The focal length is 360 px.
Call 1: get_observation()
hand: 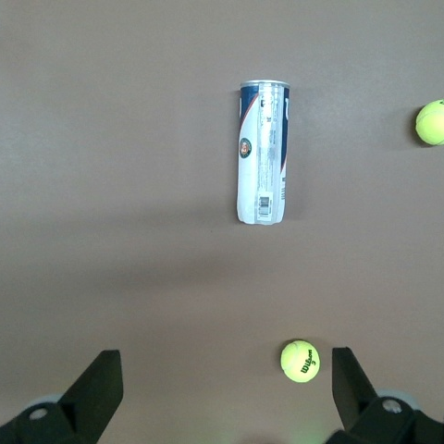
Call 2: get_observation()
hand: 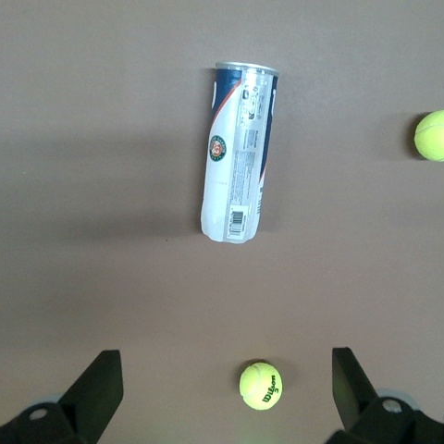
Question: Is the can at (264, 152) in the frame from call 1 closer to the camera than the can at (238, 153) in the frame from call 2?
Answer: no

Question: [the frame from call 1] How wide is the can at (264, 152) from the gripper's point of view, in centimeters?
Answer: 7.1 cm

